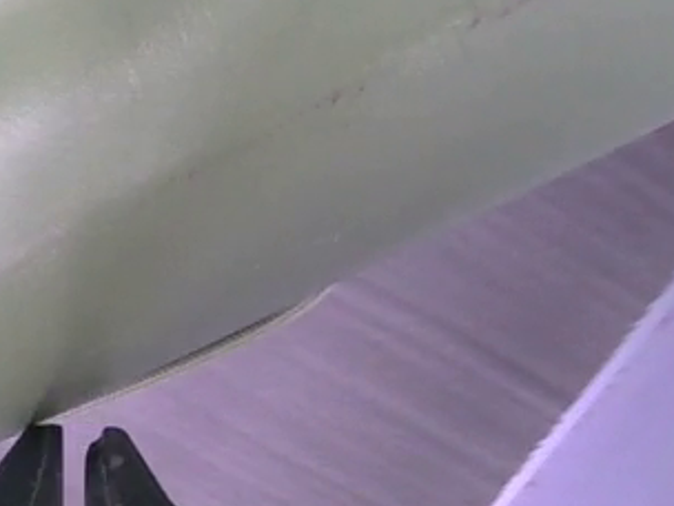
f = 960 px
Question: Quick one: depth of the point at (670, 449)? Answer in a sentence.
Answer: The distance from the camera to the point at (670, 449) is 0.404 m.

Question: Give me the depth of the point at (120, 469). Answer in a sentence.
Answer: The point at (120, 469) appears at a camera distance of 0.114 m.

Question: If I'm looking through this camera, how far away is the point at (358, 478)? Answer in a sentence.
Answer: The distance from the camera to the point at (358, 478) is 0.402 m.

Question: From this vantage point, how far off is the point at (311, 378)? Answer in a sentence.
Answer: The camera sees the point at (311, 378) at a depth of 0.385 m.

Question: At what distance from the camera does the point at (606, 500) appear? Answer in a sentence.
Answer: Measured from the camera, the point at (606, 500) is 0.408 m away.

